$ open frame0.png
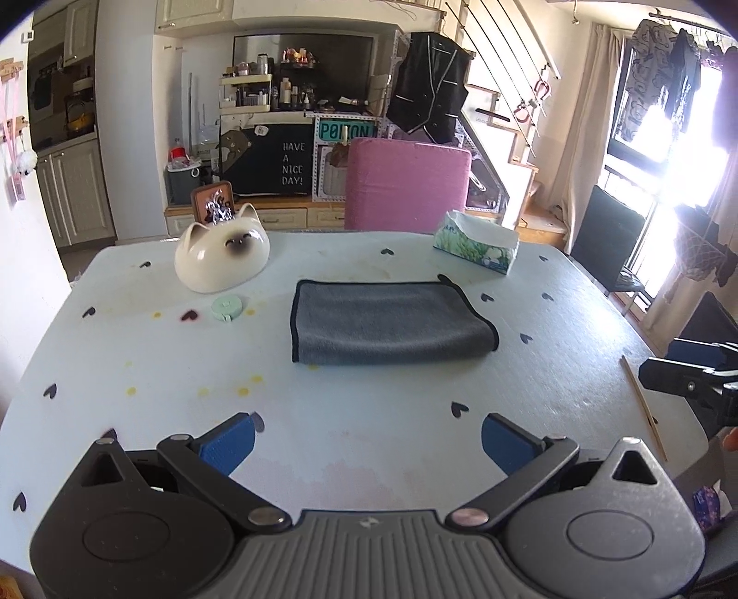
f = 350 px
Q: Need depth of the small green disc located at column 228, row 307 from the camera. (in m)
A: 0.491 metres
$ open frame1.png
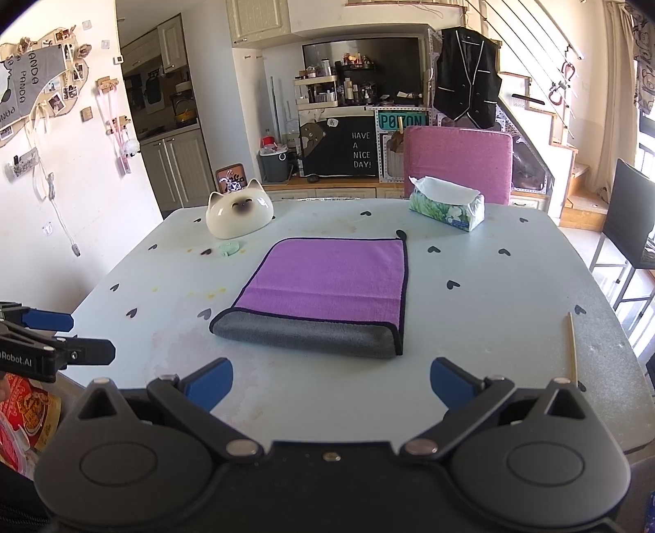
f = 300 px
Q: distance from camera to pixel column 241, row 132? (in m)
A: 2.112 metres
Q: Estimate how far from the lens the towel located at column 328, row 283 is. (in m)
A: 0.534 metres
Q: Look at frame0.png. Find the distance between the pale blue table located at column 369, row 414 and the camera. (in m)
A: 0.395 metres
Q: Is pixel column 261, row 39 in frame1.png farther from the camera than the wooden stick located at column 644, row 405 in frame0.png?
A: yes
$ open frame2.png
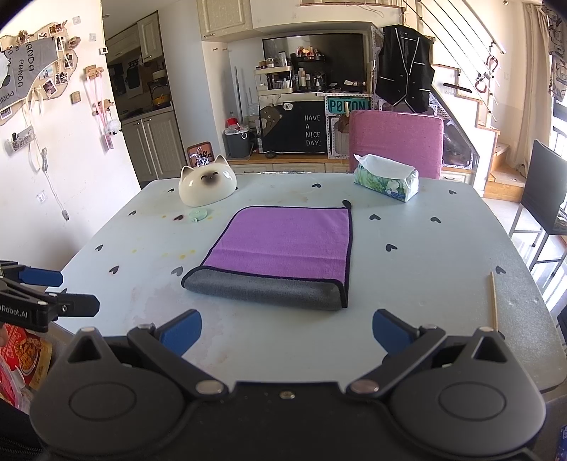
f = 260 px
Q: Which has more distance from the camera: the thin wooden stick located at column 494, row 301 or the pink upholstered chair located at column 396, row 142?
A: the pink upholstered chair
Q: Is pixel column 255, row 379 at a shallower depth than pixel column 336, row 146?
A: yes
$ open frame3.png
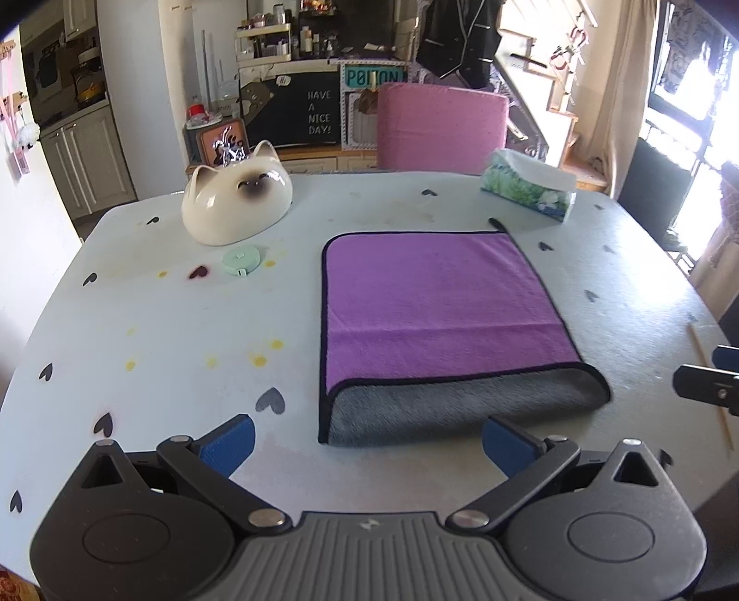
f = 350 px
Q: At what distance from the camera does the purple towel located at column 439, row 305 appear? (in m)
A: 0.382 metres
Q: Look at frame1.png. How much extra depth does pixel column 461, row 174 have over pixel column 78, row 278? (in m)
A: 0.813 metres
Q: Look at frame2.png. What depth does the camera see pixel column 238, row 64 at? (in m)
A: 2.147 metres
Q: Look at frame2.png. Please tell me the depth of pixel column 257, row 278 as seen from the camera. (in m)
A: 0.457 metres
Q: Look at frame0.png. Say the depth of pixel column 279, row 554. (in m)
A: 0.049 metres
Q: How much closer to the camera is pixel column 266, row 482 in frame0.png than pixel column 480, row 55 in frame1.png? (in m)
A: 1.052 metres
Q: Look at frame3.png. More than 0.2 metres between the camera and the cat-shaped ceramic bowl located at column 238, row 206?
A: yes
